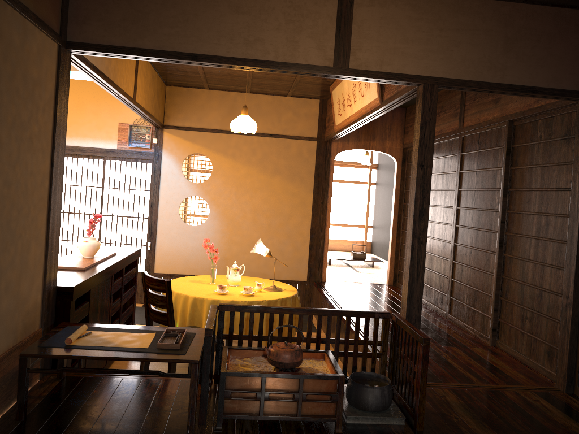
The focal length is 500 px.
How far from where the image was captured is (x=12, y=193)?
8.22ft

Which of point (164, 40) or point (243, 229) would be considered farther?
point (243, 229)

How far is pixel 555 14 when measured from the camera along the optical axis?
11.0 ft

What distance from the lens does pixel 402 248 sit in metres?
7.20

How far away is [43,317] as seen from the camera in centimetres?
300

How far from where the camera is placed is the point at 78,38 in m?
3.06

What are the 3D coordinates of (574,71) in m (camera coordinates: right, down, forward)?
(1.92, -0.88, 3.37)

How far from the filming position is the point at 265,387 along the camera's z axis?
2.57 meters

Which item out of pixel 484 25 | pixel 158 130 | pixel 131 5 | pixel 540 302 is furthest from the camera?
pixel 158 130

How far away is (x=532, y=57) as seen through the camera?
11.0 feet

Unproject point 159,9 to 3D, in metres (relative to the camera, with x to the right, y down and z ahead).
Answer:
(-0.80, -1.19, 3.10)

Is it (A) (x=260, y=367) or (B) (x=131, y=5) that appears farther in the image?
(B) (x=131, y=5)

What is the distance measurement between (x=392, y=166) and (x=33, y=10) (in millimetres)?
8536

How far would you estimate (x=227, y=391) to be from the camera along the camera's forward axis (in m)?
2.53

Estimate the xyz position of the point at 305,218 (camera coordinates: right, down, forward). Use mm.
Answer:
(222, 235, 7141)

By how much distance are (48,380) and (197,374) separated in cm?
109

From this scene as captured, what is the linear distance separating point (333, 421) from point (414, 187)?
1.54 meters

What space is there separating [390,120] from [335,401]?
5.29 metres

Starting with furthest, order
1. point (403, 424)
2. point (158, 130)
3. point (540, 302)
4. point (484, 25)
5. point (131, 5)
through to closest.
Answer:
1. point (158, 130)
2. point (540, 302)
3. point (484, 25)
4. point (131, 5)
5. point (403, 424)

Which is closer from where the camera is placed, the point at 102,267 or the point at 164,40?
the point at 164,40

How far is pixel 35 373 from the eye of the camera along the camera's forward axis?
9.62 feet

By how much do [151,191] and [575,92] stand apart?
5.27 meters

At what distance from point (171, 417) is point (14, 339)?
925 millimetres
